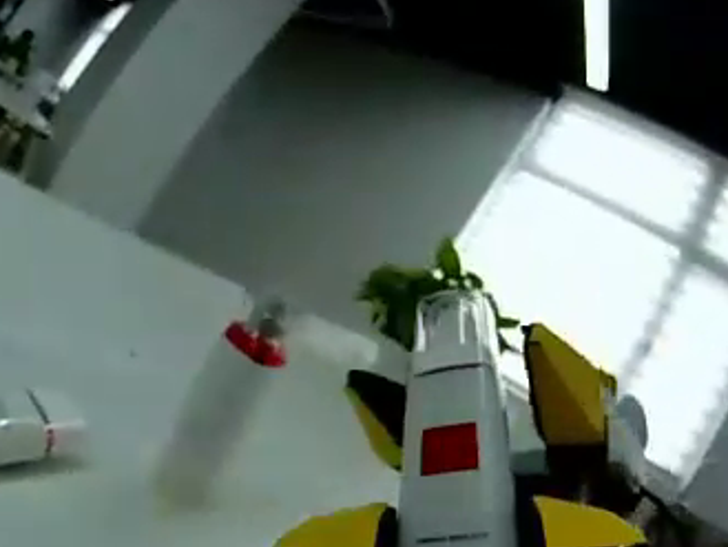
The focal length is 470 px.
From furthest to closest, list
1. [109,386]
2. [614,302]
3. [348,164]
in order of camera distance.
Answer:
[348,164] > [614,302] > [109,386]

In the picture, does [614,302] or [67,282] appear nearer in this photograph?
[67,282]

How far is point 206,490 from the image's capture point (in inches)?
11.55

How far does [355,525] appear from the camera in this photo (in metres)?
0.093

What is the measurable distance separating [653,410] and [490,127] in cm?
188.2

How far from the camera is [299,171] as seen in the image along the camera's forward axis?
3.191 m

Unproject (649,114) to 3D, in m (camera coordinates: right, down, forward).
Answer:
(1.694, -1.006, 2.354)

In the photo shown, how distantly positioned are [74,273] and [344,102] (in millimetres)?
3002

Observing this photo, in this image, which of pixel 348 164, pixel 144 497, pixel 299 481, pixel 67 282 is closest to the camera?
pixel 144 497

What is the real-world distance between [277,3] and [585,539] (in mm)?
3268

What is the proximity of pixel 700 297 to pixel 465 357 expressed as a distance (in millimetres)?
2504

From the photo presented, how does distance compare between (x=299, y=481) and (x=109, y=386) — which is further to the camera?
(x=299, y=481)

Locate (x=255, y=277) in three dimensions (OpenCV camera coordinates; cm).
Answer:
(-72.5, 2.6, 306.9)

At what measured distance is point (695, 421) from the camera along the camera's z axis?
5.947 feet

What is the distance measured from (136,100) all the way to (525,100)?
233.9 centimetres

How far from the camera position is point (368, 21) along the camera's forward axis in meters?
3.246

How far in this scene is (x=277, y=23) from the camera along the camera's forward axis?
2802mm

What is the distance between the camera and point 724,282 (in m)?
1.929

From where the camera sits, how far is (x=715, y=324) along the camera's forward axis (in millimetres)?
1898

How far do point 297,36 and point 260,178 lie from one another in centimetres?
146.1

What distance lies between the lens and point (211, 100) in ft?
9.034

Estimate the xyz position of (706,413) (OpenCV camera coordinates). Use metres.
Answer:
(1.682, 0.700, 1.800)
